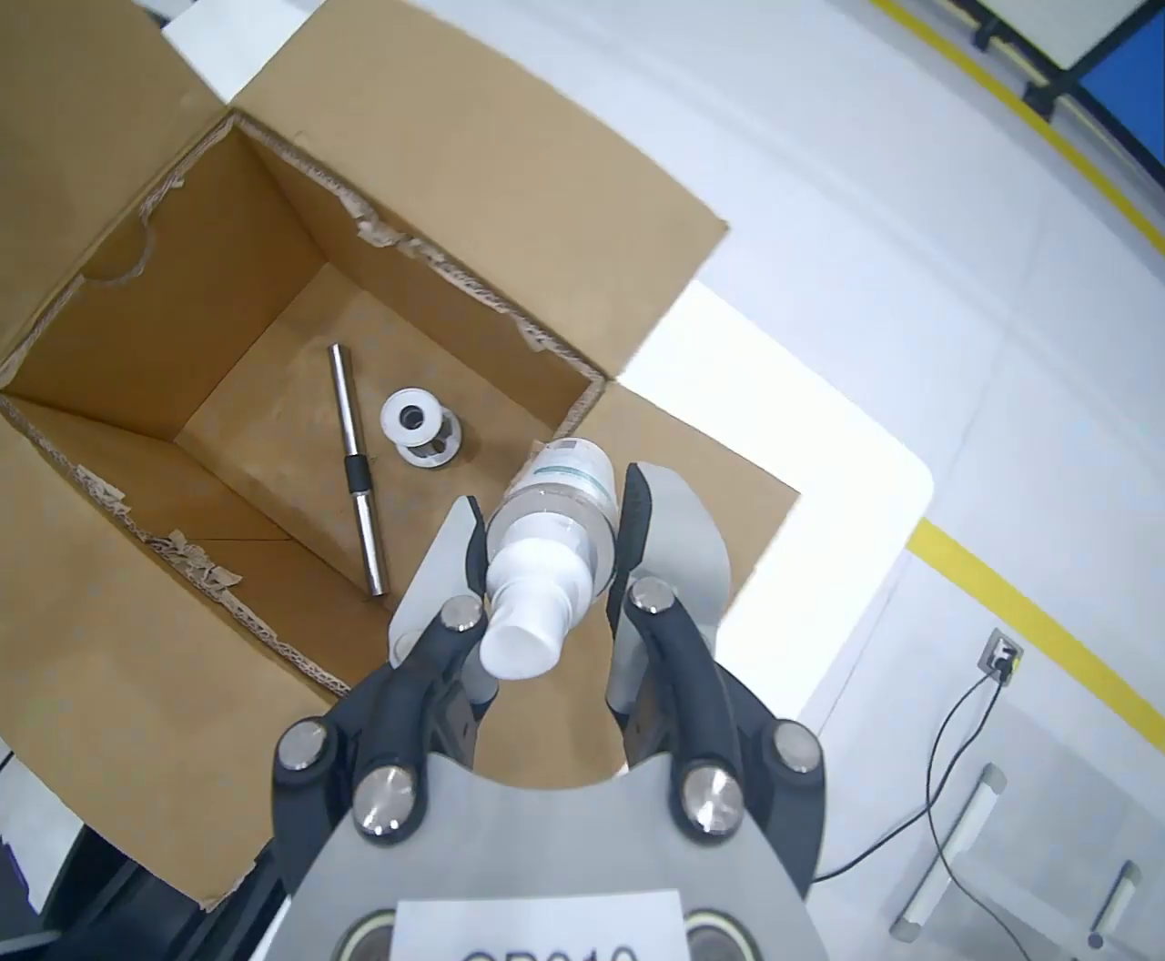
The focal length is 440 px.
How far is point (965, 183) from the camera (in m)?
1.17
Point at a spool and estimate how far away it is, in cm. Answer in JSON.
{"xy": [422, 429], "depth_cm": 33.1}
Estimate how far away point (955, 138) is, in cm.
118.5
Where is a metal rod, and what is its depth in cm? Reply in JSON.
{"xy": [358, 471], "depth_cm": 37.6}
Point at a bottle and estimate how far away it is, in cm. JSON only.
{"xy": [552, 529], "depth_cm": 10.3}
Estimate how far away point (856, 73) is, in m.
1.19
